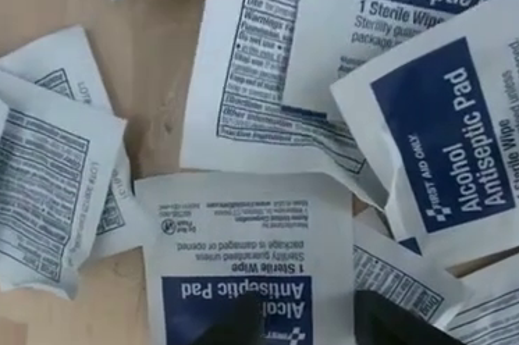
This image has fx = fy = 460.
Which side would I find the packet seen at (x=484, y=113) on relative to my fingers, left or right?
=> right
